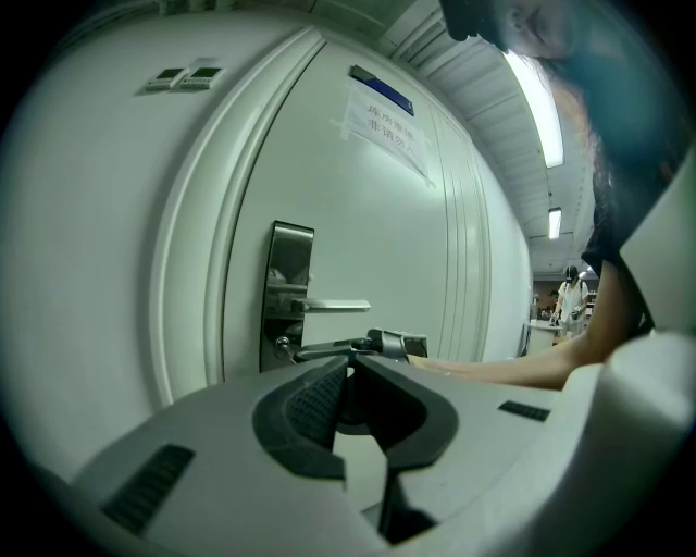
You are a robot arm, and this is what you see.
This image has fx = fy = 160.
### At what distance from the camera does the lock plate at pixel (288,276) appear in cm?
Around 23.8 centimeters.

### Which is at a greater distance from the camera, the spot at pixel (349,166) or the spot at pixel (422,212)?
the spot at pixel (422,212)

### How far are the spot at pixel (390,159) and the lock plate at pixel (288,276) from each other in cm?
I'd say 37.0 centimeters.

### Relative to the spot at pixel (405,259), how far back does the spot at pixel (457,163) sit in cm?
By about 17.7 centimeters.

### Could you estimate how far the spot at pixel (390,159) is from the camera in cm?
The spot at pixel (390,159) sits about 35.2 centimeters away.

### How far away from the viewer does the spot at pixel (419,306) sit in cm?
That's 38.8 centimeters.

